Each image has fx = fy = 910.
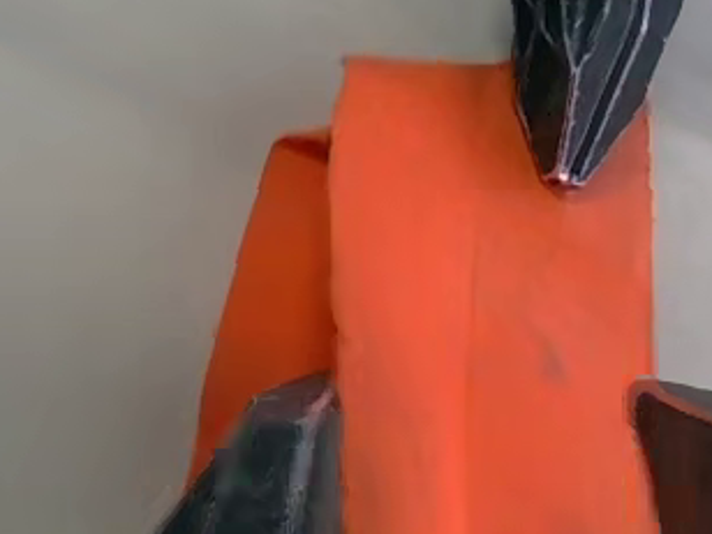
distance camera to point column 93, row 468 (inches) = 4.4
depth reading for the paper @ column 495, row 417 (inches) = 5.0
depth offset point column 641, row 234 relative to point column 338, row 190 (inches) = 1.1
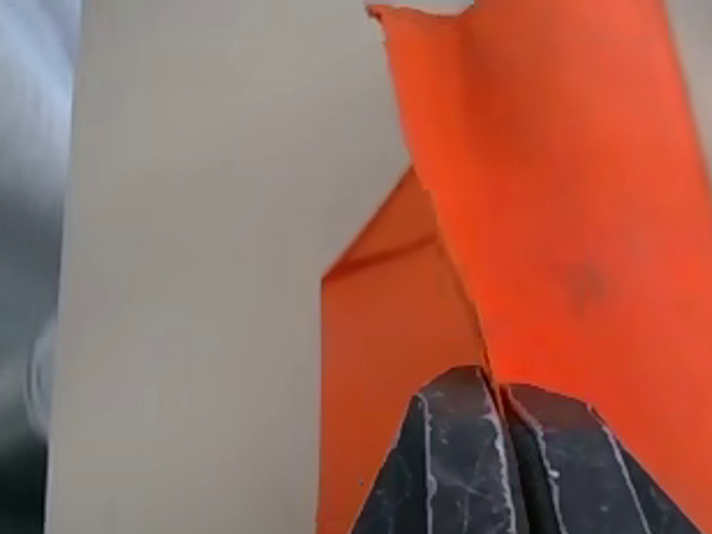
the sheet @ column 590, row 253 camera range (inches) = 5.1
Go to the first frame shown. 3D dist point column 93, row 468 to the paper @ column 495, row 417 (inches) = 2.1
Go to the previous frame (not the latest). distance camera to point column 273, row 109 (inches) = 6.0
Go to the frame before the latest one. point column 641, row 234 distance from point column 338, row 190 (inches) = 2.5
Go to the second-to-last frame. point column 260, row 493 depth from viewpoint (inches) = 2.8
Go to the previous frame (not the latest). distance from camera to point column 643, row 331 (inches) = 5.9
